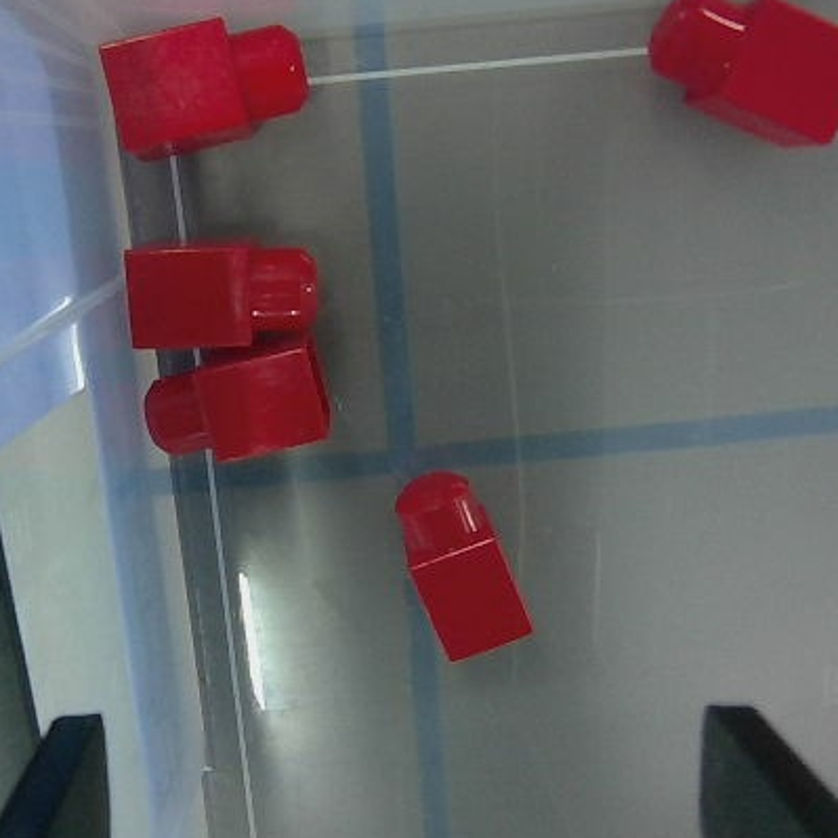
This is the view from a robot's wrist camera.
Sighting down the gripper, is the red block at 458,568 within 1.8 centimeters of that line?

No

Looking down the gripper's axis, how far ahead of the tips is the red block at 458,568?

About 15.6 centimeters

